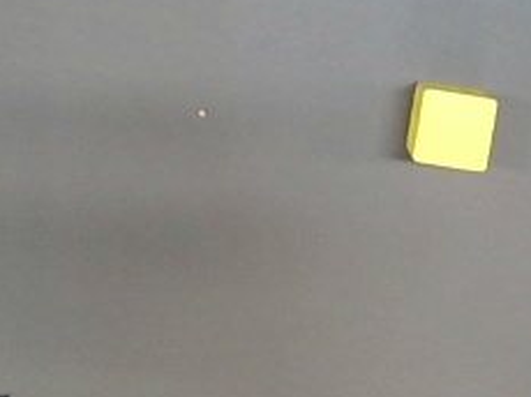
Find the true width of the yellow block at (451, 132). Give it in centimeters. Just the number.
5.3
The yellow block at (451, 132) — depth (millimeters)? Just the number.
594
